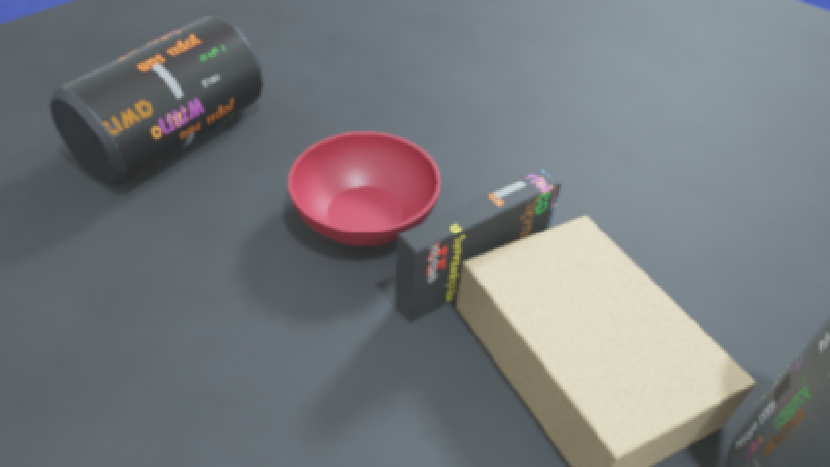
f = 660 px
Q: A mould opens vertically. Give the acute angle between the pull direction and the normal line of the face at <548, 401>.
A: 90°
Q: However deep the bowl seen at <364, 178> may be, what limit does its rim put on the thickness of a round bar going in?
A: 8.3 cm
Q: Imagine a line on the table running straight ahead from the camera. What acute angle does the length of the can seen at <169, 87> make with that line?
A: 33°
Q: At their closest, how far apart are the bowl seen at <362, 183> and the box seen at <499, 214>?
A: 2.3 cm
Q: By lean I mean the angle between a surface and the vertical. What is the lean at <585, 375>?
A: 90°
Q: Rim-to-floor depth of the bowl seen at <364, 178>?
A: 2.7 cm
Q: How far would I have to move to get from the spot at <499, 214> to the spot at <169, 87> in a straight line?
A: 21.5 cm
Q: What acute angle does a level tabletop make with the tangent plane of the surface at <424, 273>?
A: 90°
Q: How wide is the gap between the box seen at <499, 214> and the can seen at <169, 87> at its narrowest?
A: 17.3 cm
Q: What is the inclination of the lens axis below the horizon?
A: 46°
